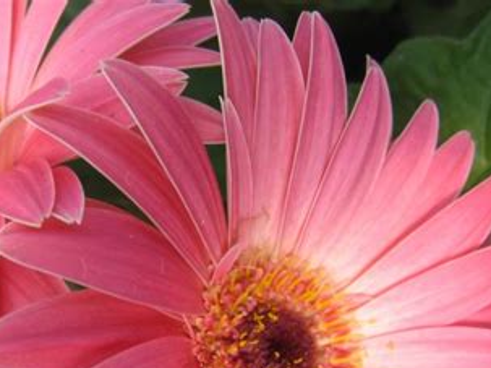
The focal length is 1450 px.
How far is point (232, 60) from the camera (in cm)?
18.6
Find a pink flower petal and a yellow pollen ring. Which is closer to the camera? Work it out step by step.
Pink flower petal: pixel (313, 120), depth ≈ 19.0 cm
Yellow pollen ring: pixel (277, 349), depth ≈ 21.2 cm
Compare the depths: 19.0 < 21.2
Closer to the camera: pink flower petal
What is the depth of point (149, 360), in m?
0.178
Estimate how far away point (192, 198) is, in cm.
18.2
